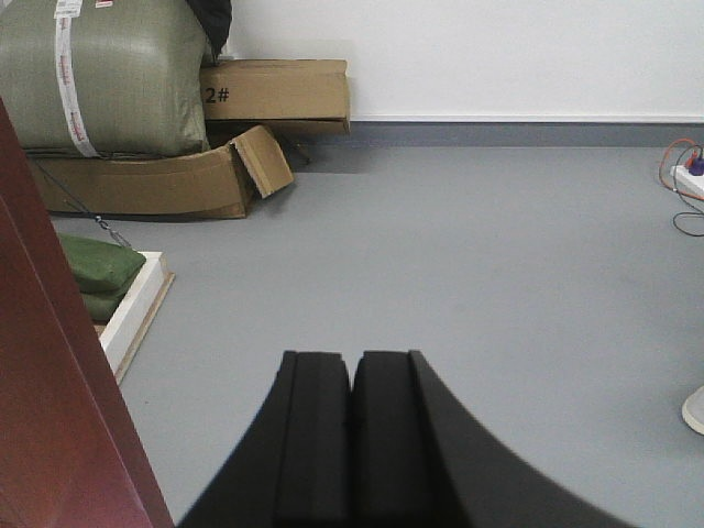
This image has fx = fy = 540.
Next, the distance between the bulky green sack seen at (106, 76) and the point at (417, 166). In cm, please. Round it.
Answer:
111 cm
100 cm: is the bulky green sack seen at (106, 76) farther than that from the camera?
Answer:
yes
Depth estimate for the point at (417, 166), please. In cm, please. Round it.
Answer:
211 cm
